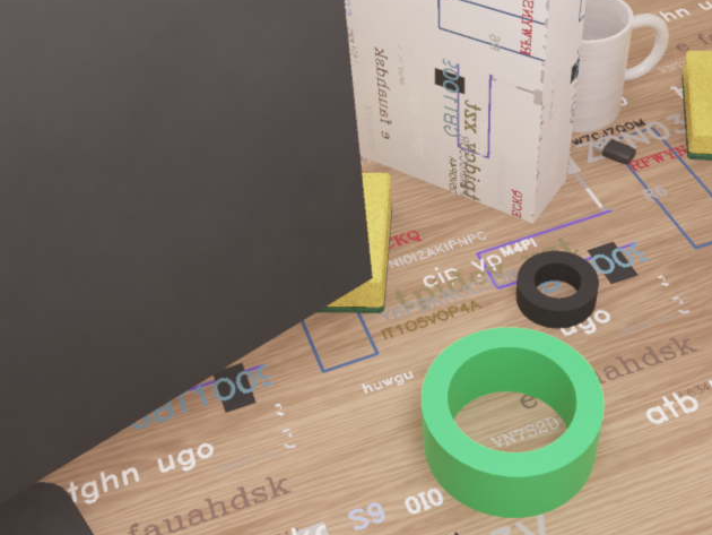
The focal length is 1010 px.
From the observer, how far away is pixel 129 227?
442 millimetres

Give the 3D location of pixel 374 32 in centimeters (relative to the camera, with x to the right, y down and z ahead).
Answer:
(1.3, -16.7, 72.5)

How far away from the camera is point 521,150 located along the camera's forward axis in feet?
2.36

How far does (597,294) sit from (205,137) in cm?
35.5

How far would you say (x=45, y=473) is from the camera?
503mm

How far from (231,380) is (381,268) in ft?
0.42

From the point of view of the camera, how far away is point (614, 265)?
0.73 metres

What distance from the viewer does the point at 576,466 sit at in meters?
0.58

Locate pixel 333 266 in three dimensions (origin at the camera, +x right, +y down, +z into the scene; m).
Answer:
(-0.012, -0.001, 0.548)

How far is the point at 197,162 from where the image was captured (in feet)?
1.46

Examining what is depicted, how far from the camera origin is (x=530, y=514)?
1.970ft

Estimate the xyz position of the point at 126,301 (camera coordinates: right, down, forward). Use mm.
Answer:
(-107, 16, 467)

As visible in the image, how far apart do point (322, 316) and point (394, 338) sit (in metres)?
0.06

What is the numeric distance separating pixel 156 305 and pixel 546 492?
255 millimetres

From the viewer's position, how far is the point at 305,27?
0.44m

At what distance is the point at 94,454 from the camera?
2.154ft

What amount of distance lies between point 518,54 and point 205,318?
11.36 inches

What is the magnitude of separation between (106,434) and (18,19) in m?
0.23
